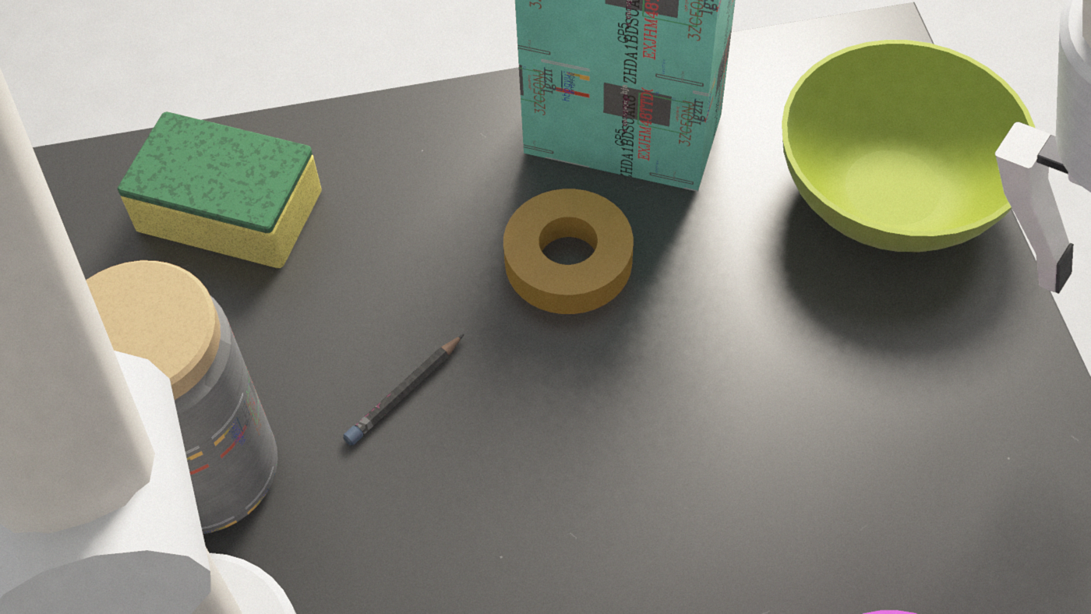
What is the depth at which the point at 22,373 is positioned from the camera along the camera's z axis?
38.6 cm

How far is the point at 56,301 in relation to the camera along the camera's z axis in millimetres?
381

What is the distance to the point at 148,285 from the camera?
0.617 meters

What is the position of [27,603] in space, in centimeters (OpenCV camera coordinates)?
(-16.9, 9.7, 46.5)

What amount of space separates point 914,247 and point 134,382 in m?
0.418

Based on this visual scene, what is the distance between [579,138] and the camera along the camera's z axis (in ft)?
2.629

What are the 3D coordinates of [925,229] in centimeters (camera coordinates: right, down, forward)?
(21.0, -4.3, 78.6)

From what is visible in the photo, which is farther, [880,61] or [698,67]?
[880,61]

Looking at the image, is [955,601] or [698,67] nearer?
[955,601]

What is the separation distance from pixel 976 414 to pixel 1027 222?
13.1 cm

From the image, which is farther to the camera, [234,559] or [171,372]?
[234,559]

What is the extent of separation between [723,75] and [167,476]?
0.427m

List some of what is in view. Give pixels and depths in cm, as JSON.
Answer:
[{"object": "bowl", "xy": [901, 143], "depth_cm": 82.0}]

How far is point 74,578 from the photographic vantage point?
1.513 ft

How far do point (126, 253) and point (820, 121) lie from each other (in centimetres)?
39.9

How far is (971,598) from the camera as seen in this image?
2.217 feet

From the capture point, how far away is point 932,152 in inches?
32.10

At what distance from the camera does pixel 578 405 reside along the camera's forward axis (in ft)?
2.420
